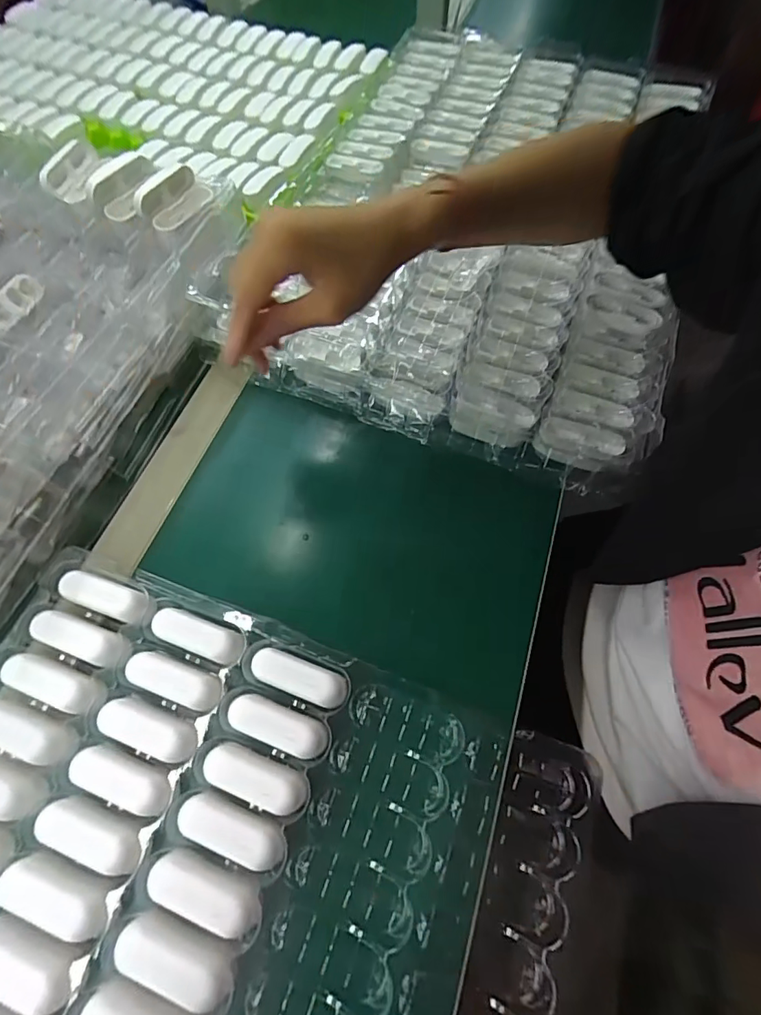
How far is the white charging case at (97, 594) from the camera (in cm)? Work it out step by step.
Edges: (60, 579), (145, 612)
True size ≈ 6.4 cm
Size in the image = √((145 - 60)² + (612 - 579)²) = 91 px
Focal length ≈ 480 px
Distance from the camera = focal length × true size / size in the image = 480 × 6.4 / 91 = 33.8 cm
